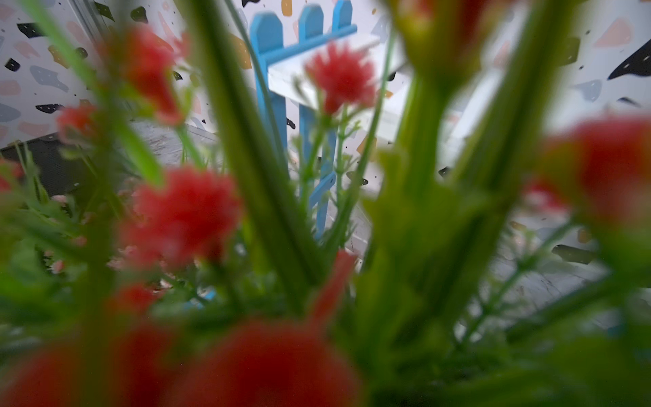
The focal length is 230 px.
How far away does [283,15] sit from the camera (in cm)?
35.3

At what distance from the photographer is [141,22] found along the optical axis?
0.456m

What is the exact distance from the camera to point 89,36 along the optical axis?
1.603ft

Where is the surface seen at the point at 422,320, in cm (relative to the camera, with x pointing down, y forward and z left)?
(2.5, 5.2, -2.3)

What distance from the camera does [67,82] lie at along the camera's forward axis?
489 millimetres

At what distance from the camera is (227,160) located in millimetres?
54

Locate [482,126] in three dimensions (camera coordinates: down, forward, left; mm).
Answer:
(-16, 51, -37)

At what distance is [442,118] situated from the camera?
4.6cm

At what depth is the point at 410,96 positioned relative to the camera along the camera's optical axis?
0.054 metres

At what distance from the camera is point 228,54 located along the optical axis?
0.171 ft

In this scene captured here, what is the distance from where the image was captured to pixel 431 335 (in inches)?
2.65
